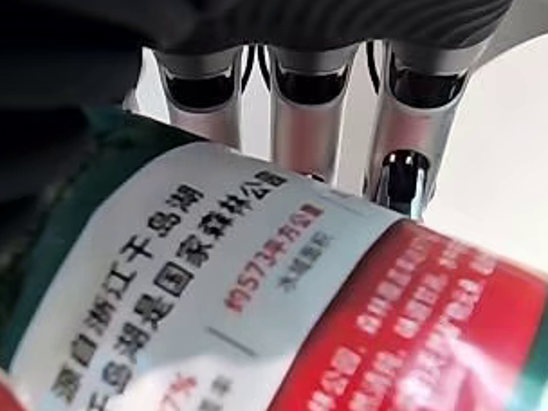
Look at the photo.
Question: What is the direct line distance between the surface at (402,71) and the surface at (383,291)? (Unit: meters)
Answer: approx 0.057 meters

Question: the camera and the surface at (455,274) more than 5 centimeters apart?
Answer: yes

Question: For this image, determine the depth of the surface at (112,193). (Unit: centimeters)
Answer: Roughly 8.0 centimeters.

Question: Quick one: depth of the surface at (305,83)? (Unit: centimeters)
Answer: The camera is 12.3 centimeters from the surface at (305,83).

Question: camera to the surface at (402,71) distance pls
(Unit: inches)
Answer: 4.4 inches from the camera.

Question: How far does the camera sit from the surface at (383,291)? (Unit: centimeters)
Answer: Approximately 7.3 centimeters.

